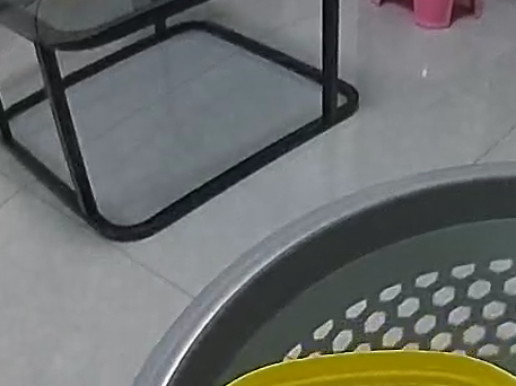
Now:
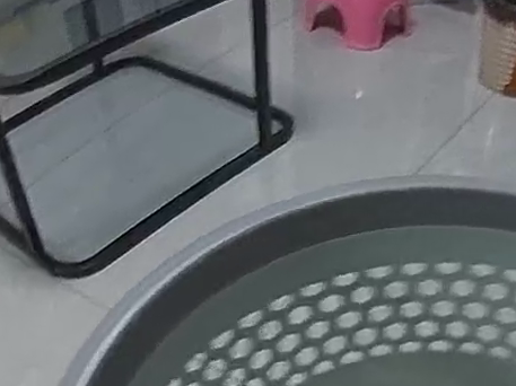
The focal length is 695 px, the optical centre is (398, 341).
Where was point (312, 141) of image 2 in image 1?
[375, 118]
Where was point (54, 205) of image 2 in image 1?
[110, 167]
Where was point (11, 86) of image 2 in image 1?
[71, 42]
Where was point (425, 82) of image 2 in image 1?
[493, 66]
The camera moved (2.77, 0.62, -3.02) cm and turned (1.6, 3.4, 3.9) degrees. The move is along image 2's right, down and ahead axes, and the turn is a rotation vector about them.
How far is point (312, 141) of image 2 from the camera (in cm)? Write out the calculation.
Same point in image 1: (375, 118)
Lens distortion: too large to triangulate
Depth by eye ~ 153.2 cm
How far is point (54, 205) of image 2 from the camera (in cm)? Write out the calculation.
Same point in image 1: (110, 167)
Lens distortion: too large to triangulate
Depth by eye ~ 133.6 cm
